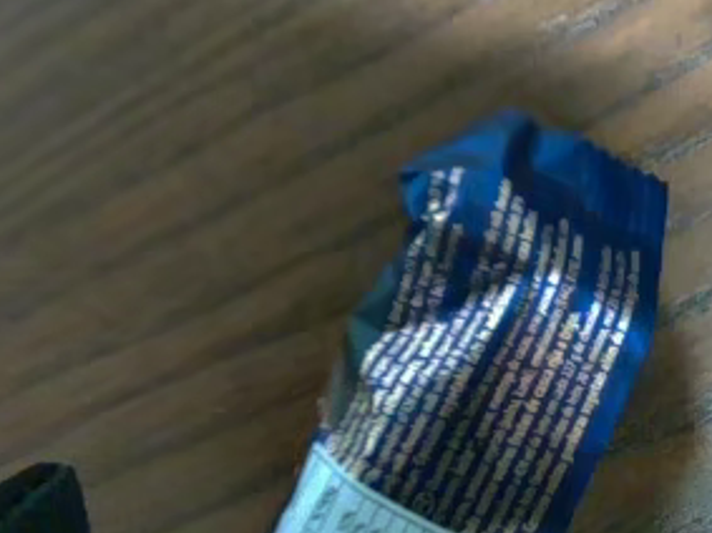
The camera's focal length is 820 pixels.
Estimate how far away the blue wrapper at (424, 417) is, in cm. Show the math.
True size ≈ 3.3 cm
Edge pixels: (331, 380), (588, 483)
Size in the image = sqrt((588 - 331)^2 + (483 - 380)^2) = 277 px
Distance = focal length * true size / size in the image = 820 * 3.3 / 277 = 9.8 cm
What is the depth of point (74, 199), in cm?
12.5
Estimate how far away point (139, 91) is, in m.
0.124
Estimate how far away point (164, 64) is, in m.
0.123
